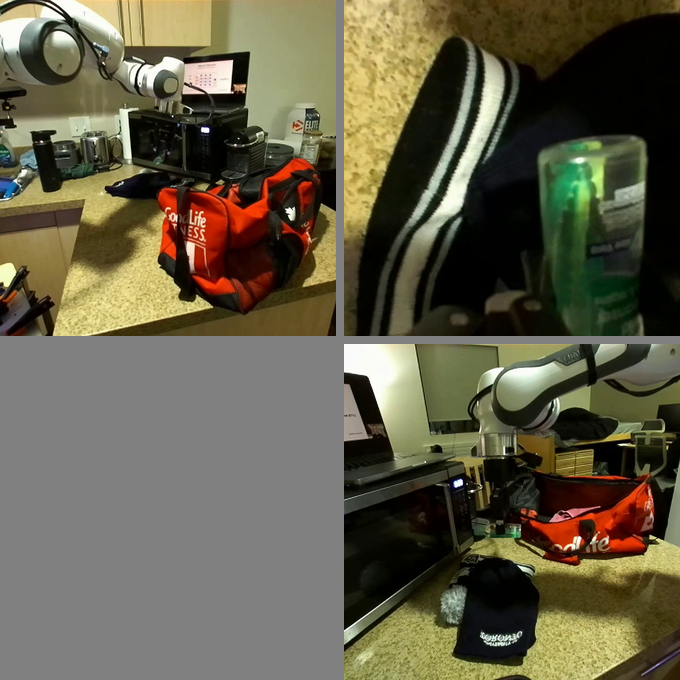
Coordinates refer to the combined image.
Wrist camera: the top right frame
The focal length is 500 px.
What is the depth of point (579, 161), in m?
0.14
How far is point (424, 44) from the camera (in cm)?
27.4
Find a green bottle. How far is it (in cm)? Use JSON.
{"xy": [595, 225], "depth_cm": 14.8}
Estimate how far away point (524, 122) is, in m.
0.27
